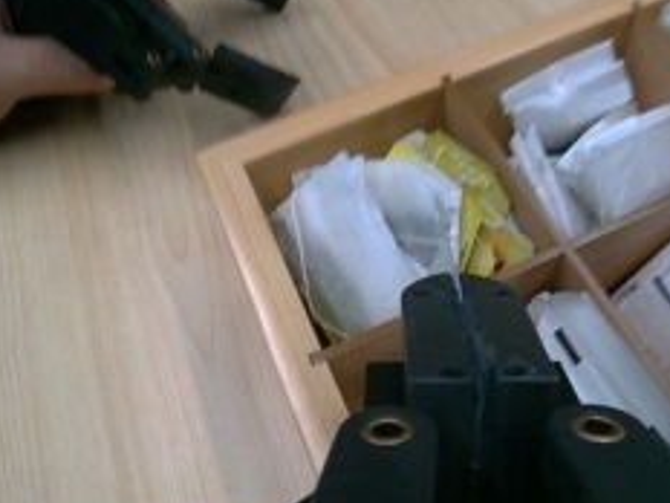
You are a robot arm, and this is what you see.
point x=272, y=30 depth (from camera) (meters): 0.343
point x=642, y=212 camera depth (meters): 0.158
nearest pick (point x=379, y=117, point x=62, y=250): point x=379, y=117
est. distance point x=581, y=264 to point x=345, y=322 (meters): 0.067
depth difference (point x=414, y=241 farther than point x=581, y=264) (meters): 0.026
